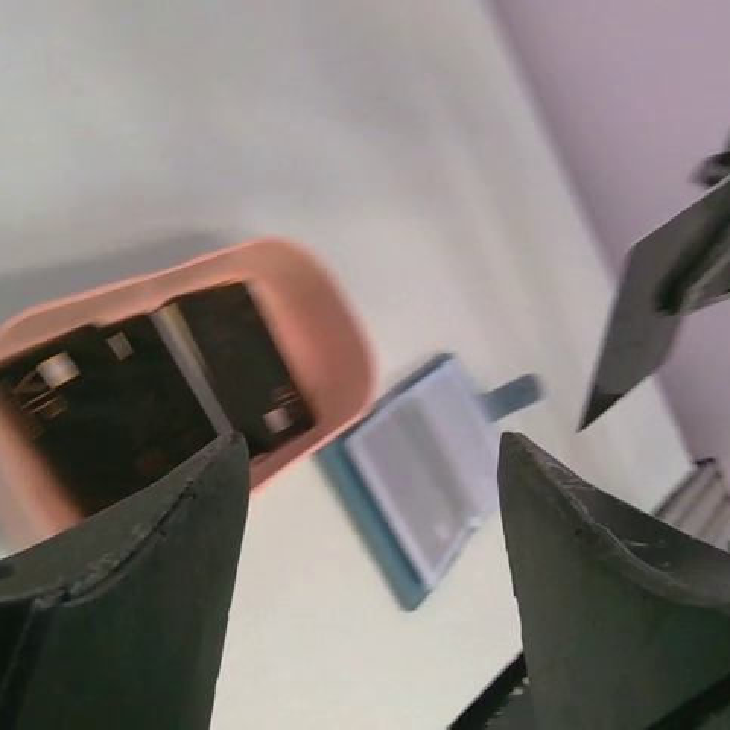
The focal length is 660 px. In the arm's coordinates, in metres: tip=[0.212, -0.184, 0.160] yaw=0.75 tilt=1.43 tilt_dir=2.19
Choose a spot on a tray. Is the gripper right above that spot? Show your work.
Tray: at (329, 326)
Going straight down, the gripper lands at: (91, 559)
Error right in the picture ≈ 0.092 m
Error up in the picture ≈ 0.133 m
Picture right, in the arm's axes = (cos(yaw), sin(yaw)) = (cos(0.75), sin(0.75)) = (0.732, 0.682)
Picture up, in the arm's axes = (-sin(yaw), cos(yaw)) = (-0.682, 0.732)
Move = error right × picture right + error up × picture up = 0.092 × (0.732, 0.682) + 0.133 × (-0.682, 0.732) = (-0.023, 0.160) m
New position = tip + move = (0.212, -0.184) + (-0.023, 0.160) = (0.189, -0.024) m
Length of the move = √((-0.023)² + 0.160²) = 0.162 m
Lined up (within 0.02 m)? 0.162 ≥ 0.02, so no
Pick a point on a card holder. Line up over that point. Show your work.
Card holder: at (415, 473)
Going straight down, the gripper lands at: (91, 559)
Error right in the picture ≈ 0.175 m
Error up in the picture ≈ 0.075 m
Picture right, in the arm's axes = (cos(yaw), sin(yaw)) = (cos(0.75), sin(0.75)) = (0.732, 0.682)
Picture up, in the arm's axes = (-sin(yaw), cos(yaw)) = (-0.682, 0.732)
Move = error right × picture right + error up × picture up = 0.175 × (0.732, 0.682) + 0.075 × (-0.682, 0.732) = (0.077, 0.174) m
New position = tip + move = (0.212, -0.184) + (0.077, 0.174) = (0.289, -0.010) m
Length of the move = √(0.077² + 0.174²) = 0.190 m
Lined up to begin with (within 0.02 m)? 0.190 ≥ 0.02, so no
